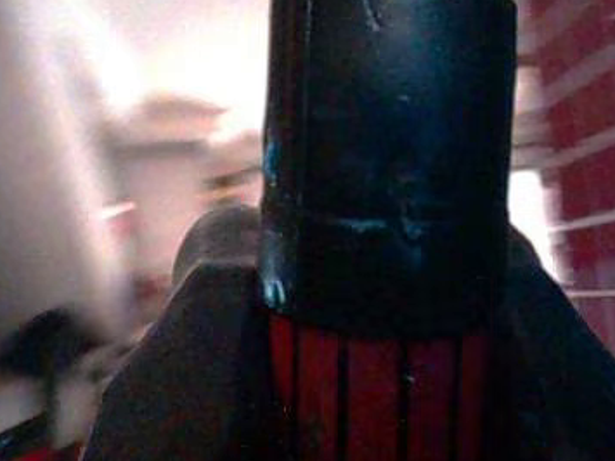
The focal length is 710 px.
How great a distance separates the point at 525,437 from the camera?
57mm

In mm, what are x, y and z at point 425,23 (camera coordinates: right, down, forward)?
(10, -17, 57)

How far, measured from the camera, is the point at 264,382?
0.205 feet

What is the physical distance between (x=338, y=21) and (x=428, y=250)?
2.0 cm

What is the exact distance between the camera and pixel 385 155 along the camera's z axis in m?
0.06

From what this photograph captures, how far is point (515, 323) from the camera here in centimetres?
6.3

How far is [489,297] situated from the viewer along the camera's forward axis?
0.06m

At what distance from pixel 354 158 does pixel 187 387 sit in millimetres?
23

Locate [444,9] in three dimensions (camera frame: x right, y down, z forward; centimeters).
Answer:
(1.1, -1.8, 5.7)

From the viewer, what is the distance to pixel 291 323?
0.06 metres

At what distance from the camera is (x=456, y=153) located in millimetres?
59

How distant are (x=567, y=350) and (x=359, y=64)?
0.03m

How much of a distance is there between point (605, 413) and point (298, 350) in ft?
0.08

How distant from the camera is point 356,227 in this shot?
0.06 m

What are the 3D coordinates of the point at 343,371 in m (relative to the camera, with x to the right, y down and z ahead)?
(0.003, 0.012, 0.061)

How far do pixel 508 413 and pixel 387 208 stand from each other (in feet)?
0.07

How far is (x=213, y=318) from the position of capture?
0.07 m

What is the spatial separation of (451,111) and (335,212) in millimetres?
13
